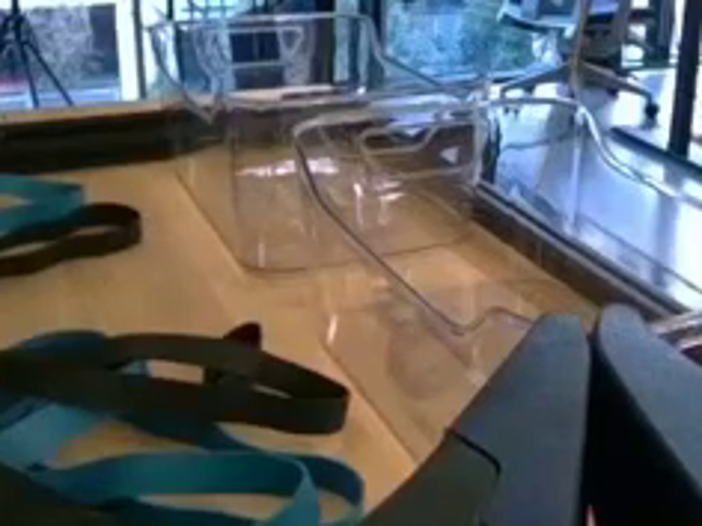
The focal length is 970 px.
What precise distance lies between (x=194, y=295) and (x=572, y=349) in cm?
47.0

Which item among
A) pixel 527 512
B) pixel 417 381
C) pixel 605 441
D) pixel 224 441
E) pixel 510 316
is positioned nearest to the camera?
pixel 527 512

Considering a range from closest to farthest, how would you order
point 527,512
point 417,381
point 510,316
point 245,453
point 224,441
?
point 527,512 → point 245,453 → point 224,441 → point 417,381 → point 510,316

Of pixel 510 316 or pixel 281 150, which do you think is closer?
pixel 510 316

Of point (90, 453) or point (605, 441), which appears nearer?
point (605, 441)

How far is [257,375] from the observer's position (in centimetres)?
42.8

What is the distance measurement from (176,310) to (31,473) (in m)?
0.167

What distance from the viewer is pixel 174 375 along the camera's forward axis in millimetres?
458

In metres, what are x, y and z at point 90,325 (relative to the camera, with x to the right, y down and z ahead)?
(-0.130, 0.031, 0.522)

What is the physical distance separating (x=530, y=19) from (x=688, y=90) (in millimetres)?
671

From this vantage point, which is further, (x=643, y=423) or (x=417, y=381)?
(x=417, y=381)

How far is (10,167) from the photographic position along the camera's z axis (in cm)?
73.7

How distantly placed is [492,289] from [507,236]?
71 millimetres

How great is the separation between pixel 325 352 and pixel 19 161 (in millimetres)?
355

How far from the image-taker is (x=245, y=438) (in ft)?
1.375

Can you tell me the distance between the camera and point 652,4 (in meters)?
4.187

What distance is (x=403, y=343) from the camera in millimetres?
496

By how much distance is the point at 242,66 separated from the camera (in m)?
0.762

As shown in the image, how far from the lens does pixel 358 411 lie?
44.0 centimetres

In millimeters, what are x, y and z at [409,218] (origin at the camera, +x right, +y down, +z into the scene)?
(38, -29, 618)

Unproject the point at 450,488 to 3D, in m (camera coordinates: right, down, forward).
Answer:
(0.007, 0.015, 0.066)

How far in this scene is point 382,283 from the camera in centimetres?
56.0

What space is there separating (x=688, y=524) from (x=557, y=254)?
1.646 ft
